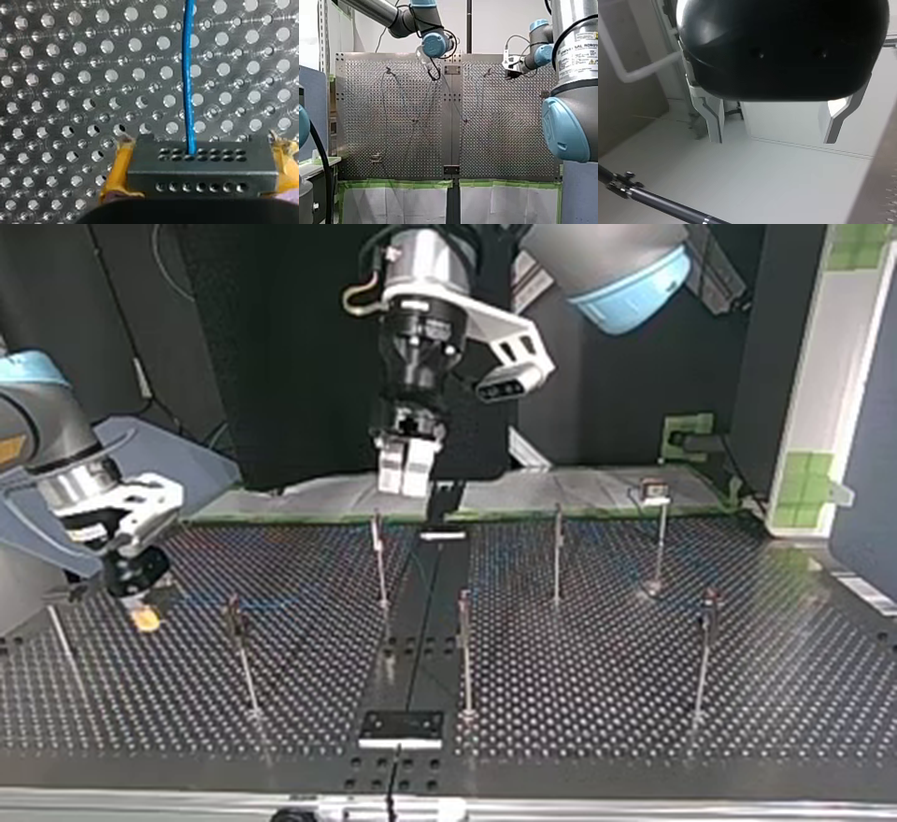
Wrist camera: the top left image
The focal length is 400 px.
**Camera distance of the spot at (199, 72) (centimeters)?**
Roughly 28.3 cm

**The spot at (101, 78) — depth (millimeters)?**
Roughly 296 mm

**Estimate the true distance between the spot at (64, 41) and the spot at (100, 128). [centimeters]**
Roughly 6.6 cm

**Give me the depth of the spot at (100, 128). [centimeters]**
Roughly 30.8 cm

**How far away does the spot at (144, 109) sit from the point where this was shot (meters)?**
Roughly 0.298 m

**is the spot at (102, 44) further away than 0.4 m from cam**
No

